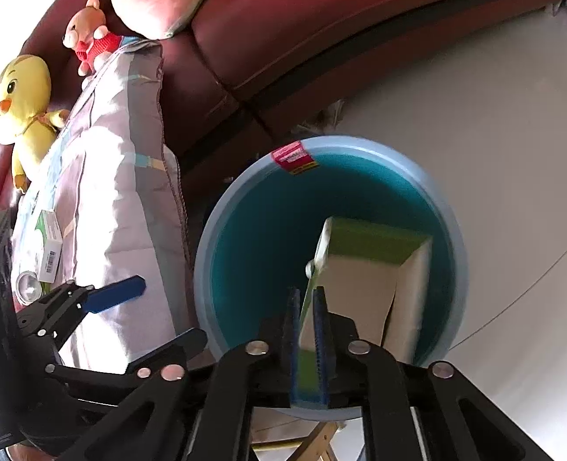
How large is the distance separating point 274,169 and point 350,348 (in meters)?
0.197

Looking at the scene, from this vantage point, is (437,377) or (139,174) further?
(139,174)

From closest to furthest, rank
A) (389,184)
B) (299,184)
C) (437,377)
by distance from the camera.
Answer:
(437,377), (389,184), (299,184)

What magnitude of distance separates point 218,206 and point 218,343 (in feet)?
0.422

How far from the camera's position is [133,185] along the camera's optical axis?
0.815 ft

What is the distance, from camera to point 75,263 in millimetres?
265

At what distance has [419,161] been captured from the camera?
60.0 cm

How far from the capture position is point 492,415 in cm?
4.2

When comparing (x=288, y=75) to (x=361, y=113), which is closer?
(x=288, y=75)

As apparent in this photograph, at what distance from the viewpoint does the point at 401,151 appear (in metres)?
0.626

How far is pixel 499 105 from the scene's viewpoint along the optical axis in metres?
0.524

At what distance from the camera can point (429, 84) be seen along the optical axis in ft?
2.067

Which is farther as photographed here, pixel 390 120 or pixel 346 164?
pixel 390 120

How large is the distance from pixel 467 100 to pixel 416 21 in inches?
11.21

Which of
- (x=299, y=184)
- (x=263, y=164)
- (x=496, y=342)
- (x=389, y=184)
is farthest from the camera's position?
(x=496, y=342)

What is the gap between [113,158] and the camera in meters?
0.262

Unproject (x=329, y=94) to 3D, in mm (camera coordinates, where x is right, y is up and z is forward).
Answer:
(106, 326, 585)

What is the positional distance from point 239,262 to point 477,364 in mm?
549

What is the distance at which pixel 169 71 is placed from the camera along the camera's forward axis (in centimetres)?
45.6

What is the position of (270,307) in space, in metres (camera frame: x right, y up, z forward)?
(-0.017, -0.098, 0.336)

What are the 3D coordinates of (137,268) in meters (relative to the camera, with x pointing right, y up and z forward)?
(-0.133, -0.034, 0.217)

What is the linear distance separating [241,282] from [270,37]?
0.423 metres

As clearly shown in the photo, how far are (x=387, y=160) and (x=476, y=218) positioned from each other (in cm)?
48.0
